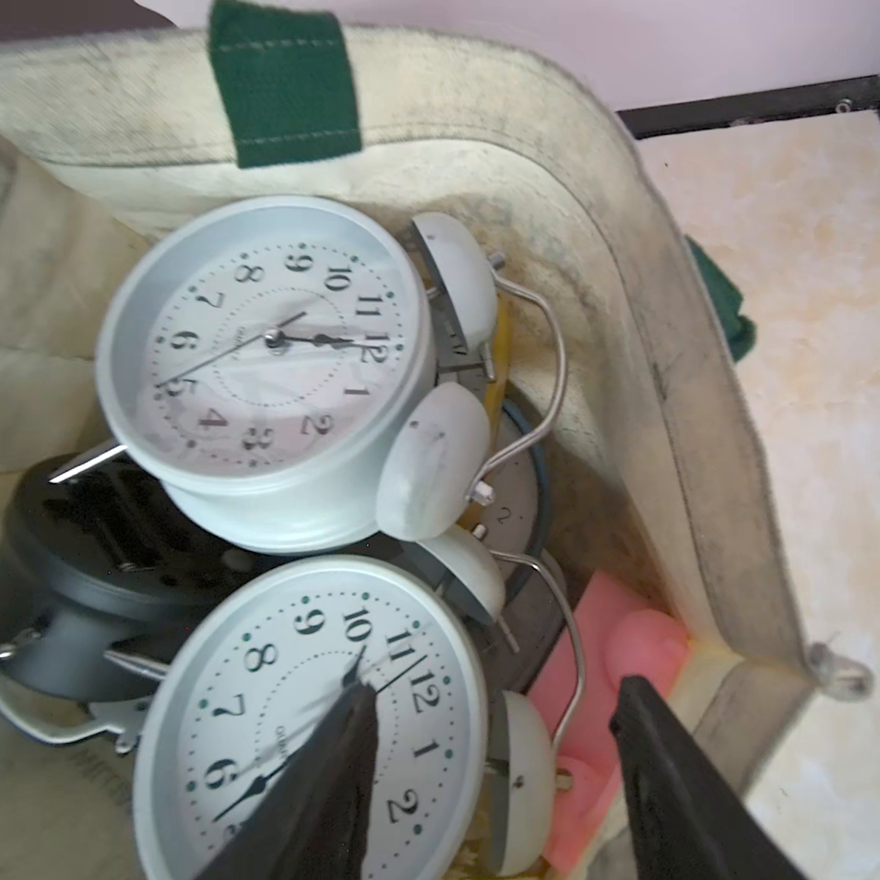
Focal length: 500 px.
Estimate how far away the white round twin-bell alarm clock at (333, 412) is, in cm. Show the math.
Actual span ≈ 12.2 cm
Opposite edges: (147, 254), (457, 518)
Span in pixels = √((457 − 147)² + (518 − 254)²) = 407 px
Depth = focal length × actual span ÷ span in pixels = 500 × 12.2 ÷ 407 = 15.0 cm
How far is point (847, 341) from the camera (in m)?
0.35
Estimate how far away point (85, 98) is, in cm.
13.5
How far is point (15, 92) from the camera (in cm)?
13.0
